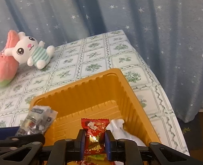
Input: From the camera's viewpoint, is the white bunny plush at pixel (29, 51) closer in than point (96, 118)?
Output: No.
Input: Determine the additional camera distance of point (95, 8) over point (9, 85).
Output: 12.2 cm more distance.
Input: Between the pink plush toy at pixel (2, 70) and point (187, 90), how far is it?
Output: 97.1 cm or so.
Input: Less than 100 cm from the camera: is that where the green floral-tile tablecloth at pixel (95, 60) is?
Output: Yes.
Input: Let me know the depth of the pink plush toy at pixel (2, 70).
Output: 47.3 cm.
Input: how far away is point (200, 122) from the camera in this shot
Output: Maybe 94.9 cm.
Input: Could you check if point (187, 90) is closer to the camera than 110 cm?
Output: Yes.
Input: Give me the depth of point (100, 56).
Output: I'd estimate 50.7 cm.
